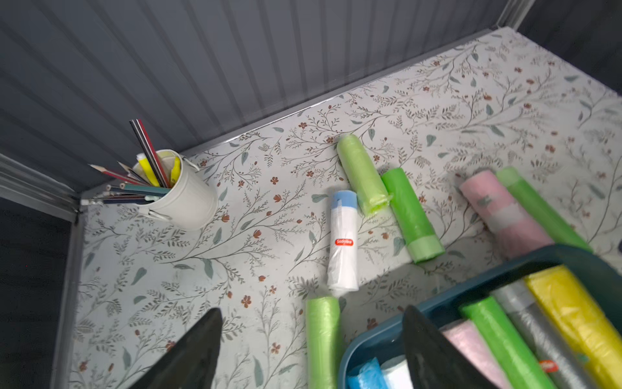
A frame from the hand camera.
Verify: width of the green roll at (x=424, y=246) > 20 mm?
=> Yes.
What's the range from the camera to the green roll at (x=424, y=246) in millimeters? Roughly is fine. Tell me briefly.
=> Approximately 321 mm.
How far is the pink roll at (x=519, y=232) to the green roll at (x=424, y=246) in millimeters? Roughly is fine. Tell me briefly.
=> Close to 133 mm.
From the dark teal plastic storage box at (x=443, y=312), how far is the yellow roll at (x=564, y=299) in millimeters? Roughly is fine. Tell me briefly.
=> Best guess: 135 mm.
